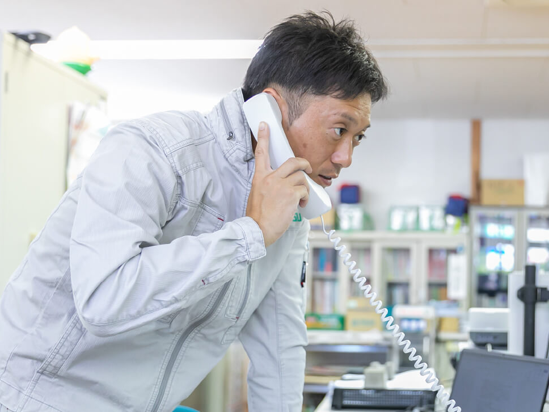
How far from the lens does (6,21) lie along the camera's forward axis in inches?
185

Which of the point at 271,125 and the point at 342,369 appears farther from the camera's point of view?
the point at 342,369

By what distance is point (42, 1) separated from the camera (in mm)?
4308

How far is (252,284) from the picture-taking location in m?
1.19

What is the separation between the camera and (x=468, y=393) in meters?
1.56

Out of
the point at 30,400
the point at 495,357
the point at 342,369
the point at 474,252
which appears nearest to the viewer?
the point at 30,400

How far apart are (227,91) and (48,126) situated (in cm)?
404

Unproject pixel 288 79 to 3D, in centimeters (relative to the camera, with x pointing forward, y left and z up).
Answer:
(112, -3, 22)

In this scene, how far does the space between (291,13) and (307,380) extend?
2.80 metres

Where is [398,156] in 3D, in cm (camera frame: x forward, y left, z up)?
(776, -150, 60)

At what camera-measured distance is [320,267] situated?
750cm

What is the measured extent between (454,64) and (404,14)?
4.14 feet

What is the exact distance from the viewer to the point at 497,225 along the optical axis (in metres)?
7.21

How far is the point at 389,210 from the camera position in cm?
754

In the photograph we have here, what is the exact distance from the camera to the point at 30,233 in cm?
255

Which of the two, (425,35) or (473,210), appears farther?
(473,210)

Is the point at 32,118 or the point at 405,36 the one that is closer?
the point at 32,118

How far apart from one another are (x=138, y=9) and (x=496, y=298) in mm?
4971

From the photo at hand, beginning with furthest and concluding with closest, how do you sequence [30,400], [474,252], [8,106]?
1. [474,252]
2. [8,106]
3. [30,400]

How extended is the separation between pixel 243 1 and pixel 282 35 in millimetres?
3190

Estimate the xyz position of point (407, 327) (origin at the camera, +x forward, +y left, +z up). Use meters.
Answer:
(6.42, -1.33, -1.21)

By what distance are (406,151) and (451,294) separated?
1.83m

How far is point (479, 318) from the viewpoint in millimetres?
2545
